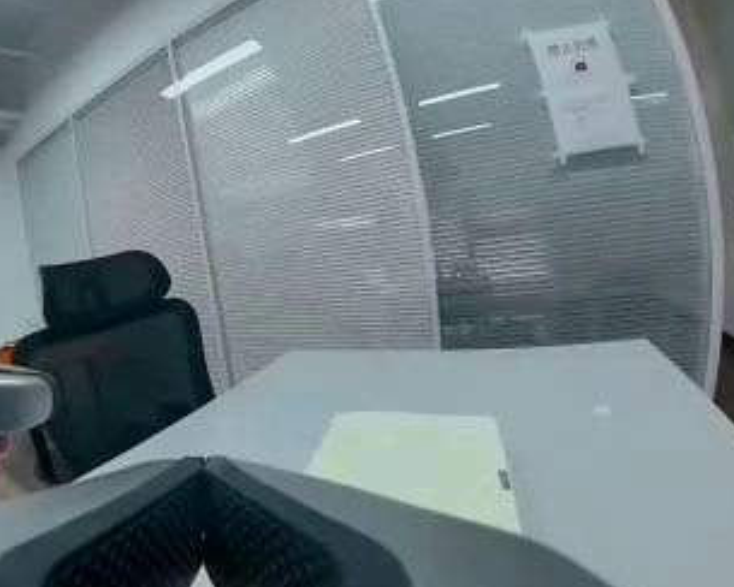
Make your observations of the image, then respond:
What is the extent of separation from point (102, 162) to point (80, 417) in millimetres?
1775

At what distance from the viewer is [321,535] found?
0.08 meters

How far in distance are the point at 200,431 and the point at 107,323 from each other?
289 mm

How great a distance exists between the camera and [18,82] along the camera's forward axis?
1674mm

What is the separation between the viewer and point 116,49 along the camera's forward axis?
4.692 feet

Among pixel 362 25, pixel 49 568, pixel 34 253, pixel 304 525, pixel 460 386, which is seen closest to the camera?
pixel 49 568

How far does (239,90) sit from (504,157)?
104.7 cm

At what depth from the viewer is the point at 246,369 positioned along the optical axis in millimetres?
1593

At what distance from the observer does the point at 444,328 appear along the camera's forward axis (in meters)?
1.37

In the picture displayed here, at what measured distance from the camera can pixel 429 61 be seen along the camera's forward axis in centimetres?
120.1

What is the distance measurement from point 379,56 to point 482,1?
1.328 ft

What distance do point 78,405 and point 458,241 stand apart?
1.21 metres

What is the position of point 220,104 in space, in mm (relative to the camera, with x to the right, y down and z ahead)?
(-577, -834, 1391)

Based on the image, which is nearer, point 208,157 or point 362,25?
point 362,25

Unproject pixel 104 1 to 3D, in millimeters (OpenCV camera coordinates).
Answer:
(-1320, -1755, 1384)

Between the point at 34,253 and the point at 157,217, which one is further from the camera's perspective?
the point at 34,253

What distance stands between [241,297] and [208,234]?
12.98 inches

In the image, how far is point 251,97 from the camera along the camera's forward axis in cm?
136.0

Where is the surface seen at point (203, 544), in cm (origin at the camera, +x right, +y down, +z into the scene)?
(-4.3, 7.8, 9.1)

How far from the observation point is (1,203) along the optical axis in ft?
5.88

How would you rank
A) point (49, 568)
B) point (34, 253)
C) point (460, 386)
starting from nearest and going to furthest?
point (49, 568), point (460, 386), point (34, 253)

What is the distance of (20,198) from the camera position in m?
1.93

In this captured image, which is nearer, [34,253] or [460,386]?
[460,386]
